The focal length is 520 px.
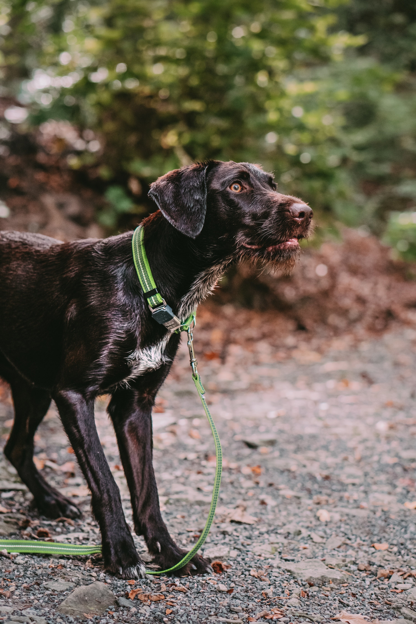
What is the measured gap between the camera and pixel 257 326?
30.5 ft

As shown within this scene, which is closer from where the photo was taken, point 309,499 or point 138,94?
point 309,499

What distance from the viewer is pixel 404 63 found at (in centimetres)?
1488

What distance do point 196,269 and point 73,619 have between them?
1747 mm

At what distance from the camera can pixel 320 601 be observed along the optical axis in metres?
2.52

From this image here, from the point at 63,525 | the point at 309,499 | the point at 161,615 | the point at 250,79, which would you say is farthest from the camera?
the point at 250,79

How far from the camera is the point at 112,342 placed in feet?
8.79

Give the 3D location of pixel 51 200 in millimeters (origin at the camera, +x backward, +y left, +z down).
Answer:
(-9023, 2705, -1931)

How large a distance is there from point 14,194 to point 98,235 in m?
1.59

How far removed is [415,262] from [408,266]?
0.31 m

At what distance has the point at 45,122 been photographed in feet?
29.3

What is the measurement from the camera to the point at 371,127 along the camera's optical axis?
14.8 meters

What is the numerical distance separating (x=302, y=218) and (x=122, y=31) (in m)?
6.71

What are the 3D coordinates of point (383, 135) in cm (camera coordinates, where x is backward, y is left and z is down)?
(-1512, -509, -513)

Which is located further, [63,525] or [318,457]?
[318,457]

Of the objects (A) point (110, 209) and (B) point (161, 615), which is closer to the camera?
(B) point (161, 615)

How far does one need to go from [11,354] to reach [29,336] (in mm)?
224

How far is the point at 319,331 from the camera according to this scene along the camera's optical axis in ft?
31.6

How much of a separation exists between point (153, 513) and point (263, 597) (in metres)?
0.73

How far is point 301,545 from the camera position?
318 centimetres

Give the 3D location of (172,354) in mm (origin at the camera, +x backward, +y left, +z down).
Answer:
(-2953, 200, 241)

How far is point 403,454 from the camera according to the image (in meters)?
4.82

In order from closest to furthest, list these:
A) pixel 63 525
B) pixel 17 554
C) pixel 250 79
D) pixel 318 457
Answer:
1. pixel 17 554
2. pixel 63 525
3. pixel 318 457
4. pixel 250 79
